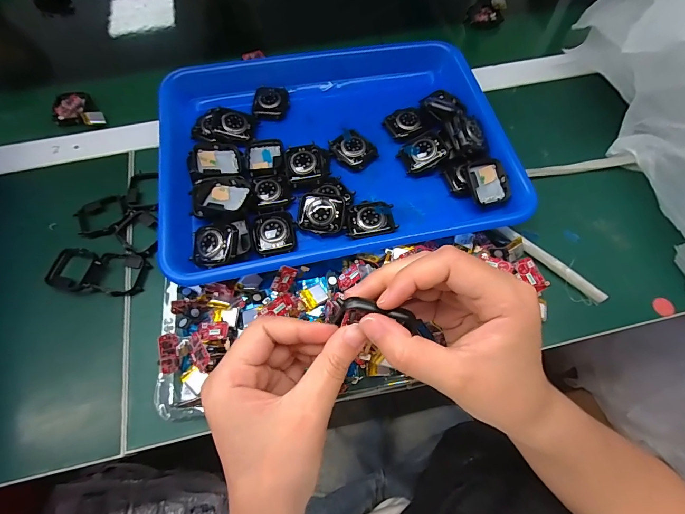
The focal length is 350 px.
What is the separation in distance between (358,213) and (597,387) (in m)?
0.633

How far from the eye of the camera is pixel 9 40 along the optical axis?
107.2cm

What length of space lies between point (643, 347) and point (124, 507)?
40.54 inches

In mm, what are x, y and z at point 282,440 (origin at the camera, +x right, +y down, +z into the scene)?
(-29, 88, 166)

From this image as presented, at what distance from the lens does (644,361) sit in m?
0.597

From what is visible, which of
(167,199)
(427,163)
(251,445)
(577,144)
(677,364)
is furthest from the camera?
(677,364)

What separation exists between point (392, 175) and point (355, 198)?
0.146ft

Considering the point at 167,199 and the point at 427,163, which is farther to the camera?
the point at 427,163

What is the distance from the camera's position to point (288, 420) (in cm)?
16.9

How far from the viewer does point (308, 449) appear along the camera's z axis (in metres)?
0.169

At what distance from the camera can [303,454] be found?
0.546 ft

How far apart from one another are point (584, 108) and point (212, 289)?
432 millimetres

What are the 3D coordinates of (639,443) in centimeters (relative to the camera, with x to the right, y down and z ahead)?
(52.7, 33.1, 61.4)

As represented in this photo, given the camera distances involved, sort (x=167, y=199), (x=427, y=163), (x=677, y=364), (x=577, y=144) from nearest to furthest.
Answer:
(x=167, y=199)
(x=427, y=163)
(x=577, y=144)
(x=677, y=364)

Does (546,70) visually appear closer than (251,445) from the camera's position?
No

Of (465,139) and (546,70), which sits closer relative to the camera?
(465,139)

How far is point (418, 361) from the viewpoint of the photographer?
0.555 ft

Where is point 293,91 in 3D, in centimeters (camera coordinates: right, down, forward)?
(-5.5, -18.6, 38.8)

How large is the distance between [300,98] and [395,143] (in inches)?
4.79

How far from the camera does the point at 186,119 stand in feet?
1.183

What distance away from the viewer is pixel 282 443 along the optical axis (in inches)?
6.52

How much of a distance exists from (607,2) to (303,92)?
13.74 inches

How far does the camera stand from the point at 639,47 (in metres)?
0.304
